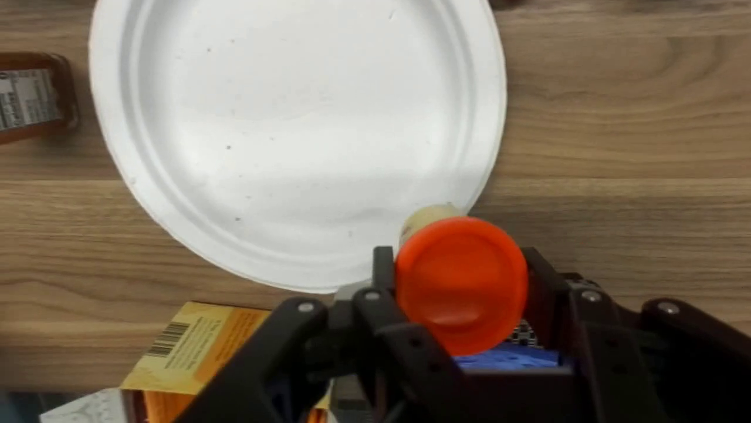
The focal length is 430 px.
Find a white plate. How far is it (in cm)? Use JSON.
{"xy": [301, 113], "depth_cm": 24.8}
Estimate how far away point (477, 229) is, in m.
0.15
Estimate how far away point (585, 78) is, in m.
0.23
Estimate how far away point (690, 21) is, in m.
0.22
